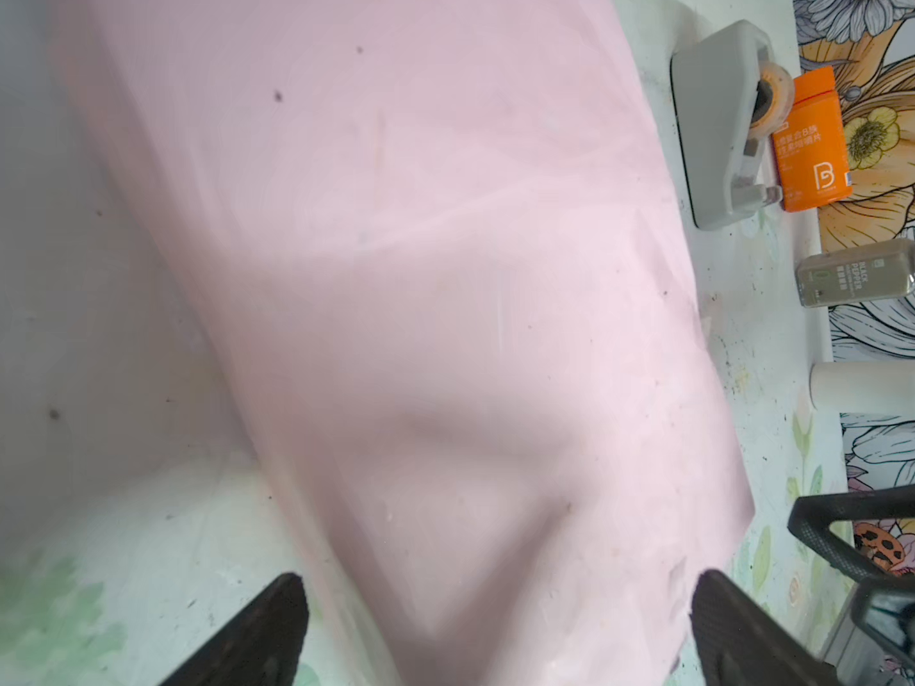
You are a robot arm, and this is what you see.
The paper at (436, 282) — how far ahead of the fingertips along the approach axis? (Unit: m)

Approximately 0.026 m.

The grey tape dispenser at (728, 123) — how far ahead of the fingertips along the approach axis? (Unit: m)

Approximately 0.260 m.

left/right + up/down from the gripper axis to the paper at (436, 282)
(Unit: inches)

To center the paper at (436, 282) on the tool axis, the gripper moves 0.5 in left and 2.3 in up.

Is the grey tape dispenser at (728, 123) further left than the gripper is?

No

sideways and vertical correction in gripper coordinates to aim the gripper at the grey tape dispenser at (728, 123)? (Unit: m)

It's 0.155 m right and 0.087 m up in the gripper's frame.

